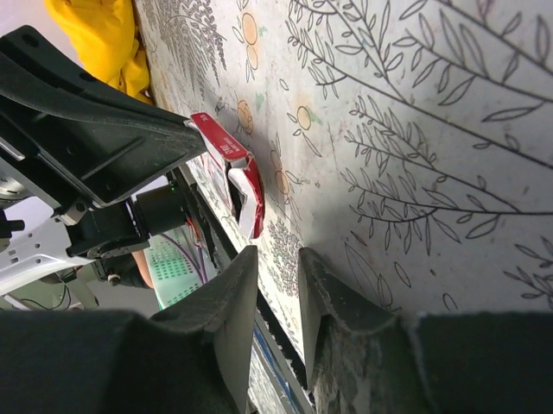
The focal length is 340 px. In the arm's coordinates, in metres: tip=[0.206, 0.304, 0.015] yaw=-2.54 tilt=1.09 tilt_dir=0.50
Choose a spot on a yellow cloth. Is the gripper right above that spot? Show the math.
Yellow cloth: pixel (100, 29)
Spot straight below the gripper: (299, 243)
Error right in the image ≈ -0.309 m
Error up in the image ≈ 0.016 m
Image right, in the arm's axes = (cos(yaw), sin(yaw)) = (cos(-2.54), sin(-2.54)) = (-0.824, -0.566)
Image up, in the arm's axes = (-sin(yaw), cos(yaw)) = (0.566, -0.824)
Move = error right * image right + error up * image up = -0.309 * (-0.824, -0.566) + 0.016 * (0.566, -0.824) = (0.264, 0.162) m
Target = tip + move = (0.206, 0.304) + (0.264, 0.162) = (0.470, 0.466) m
Length of the move = sqrt(0.264^2 + 0.162^2) = 0.310 m
Lined up (within 0.02 m)? 0.310 >= 0.02, so no
